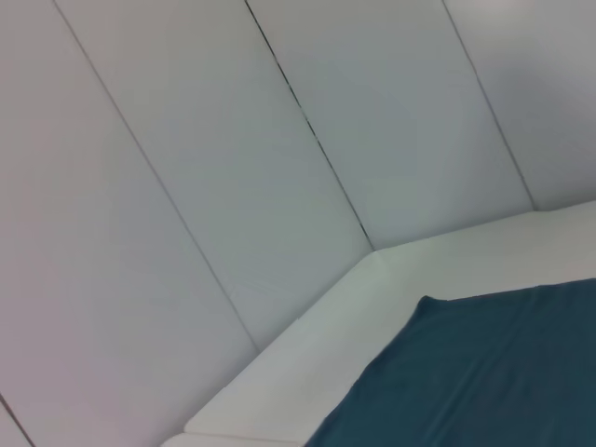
From this vantage point, how far off is the surface at (106, 17)? Round it. Spell it out.
Thirty-nine inches
From the camera's point of view, which is nearer: the surface at (34, 353) or the surface at (175, 74)?
The surface at (34, 353)
The surface at (358, 74) — depth? Round it. Spell it out.
Forty-five inches
Where along the depth axis is the surface at (415, 189), counting from the camera? Round it. Spell it out.
Forty-seven inches
